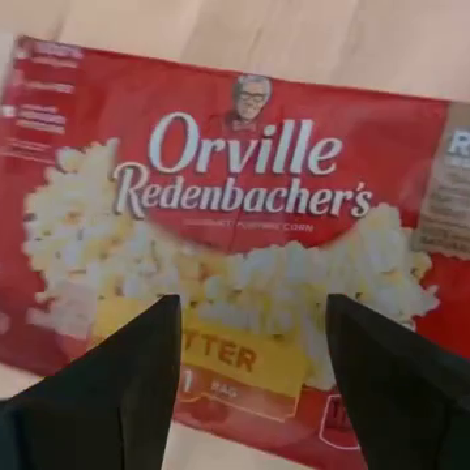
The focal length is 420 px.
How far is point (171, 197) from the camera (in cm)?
11.5
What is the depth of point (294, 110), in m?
0.108
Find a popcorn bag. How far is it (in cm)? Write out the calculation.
Position in the image: (252, 193)
Opposite edges: (206, 429), (293, 82)
Apparent span = √((293 - 206)² + (429 - 82)²) = 358 px
Physical span ≈ 9.2 cm
Depth = focal length · physical span / apparent span = 420 · 9.2 / 358 = 10.8 cm
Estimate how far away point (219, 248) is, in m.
0.111
